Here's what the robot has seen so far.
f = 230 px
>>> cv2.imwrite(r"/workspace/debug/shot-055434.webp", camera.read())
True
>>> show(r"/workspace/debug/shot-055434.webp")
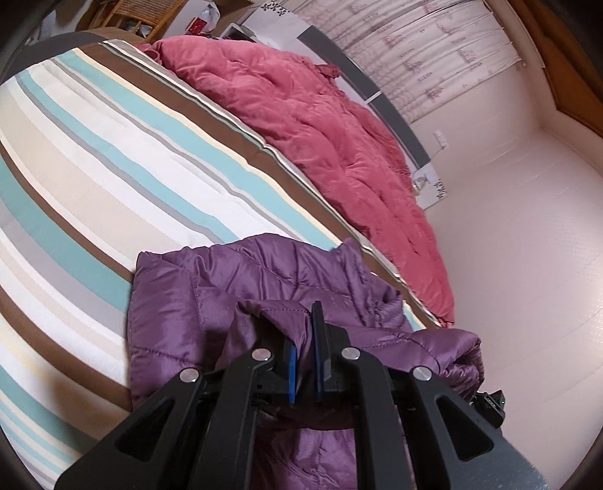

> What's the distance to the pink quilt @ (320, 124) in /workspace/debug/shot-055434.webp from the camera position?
54.7 cm
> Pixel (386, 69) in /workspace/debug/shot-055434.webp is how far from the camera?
150.0 cm
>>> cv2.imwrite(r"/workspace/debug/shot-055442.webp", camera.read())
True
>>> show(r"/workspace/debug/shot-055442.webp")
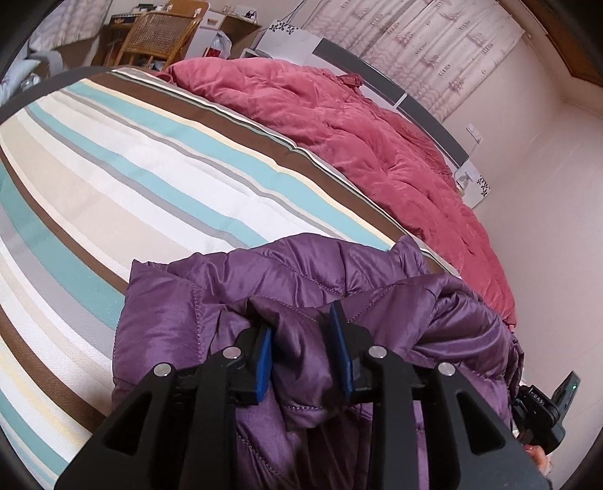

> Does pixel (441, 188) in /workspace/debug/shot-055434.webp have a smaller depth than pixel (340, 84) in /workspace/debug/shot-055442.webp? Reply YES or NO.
NO
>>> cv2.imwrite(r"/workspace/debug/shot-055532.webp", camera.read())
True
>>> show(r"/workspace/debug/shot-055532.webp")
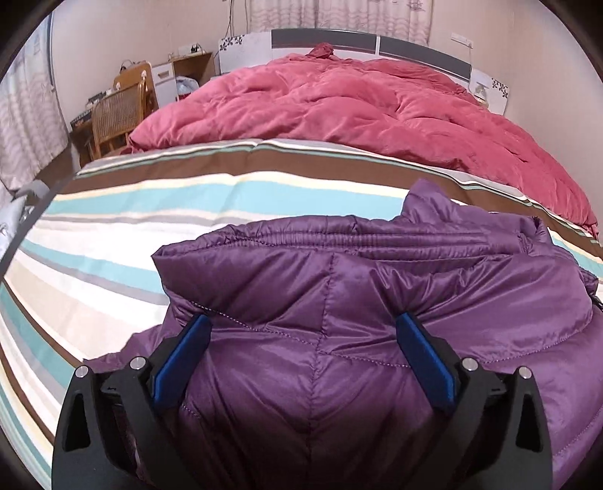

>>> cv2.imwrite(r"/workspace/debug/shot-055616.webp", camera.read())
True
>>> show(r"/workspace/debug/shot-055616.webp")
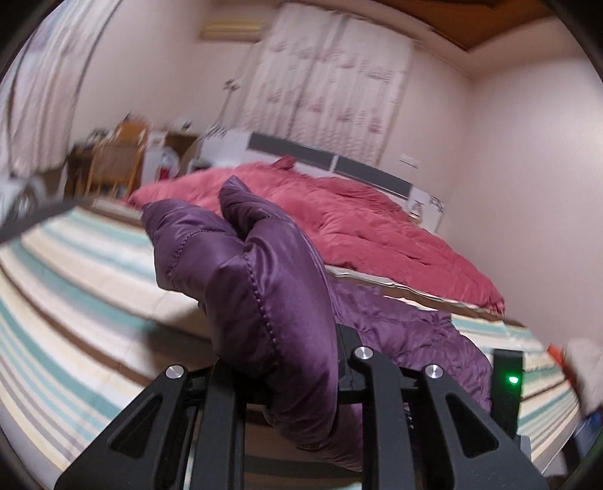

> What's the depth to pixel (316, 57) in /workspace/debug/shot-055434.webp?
146.2 cm
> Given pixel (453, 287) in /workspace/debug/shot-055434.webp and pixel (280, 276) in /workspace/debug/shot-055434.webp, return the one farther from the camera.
pixel (453, 287) in /workspace/debug/shot-055434.webp
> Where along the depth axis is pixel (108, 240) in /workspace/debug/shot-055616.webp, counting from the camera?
27.9 cm
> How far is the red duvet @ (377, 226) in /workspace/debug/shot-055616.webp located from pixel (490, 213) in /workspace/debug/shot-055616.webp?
151.6 cm
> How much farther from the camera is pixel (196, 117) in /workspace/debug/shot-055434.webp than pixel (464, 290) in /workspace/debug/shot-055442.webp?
5.9 cm
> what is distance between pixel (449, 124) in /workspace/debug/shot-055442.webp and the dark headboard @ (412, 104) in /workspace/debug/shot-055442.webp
44.6 cm
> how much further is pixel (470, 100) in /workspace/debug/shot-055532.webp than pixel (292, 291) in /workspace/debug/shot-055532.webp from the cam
90.4 cm
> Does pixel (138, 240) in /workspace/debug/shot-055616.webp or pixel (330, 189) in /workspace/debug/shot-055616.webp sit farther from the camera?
pixel (330, 189) in /workspace/debug/shot-055616.webp
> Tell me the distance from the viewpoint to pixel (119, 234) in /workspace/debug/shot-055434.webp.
11.2 cm
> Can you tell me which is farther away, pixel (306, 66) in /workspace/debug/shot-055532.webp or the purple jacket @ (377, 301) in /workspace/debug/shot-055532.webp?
pixel (306, 66) in /workspace/debug/shot-055532.webp
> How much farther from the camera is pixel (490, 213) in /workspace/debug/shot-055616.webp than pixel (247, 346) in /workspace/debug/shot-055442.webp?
140.2 cm
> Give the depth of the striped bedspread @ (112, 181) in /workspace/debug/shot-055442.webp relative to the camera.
11.6 cm
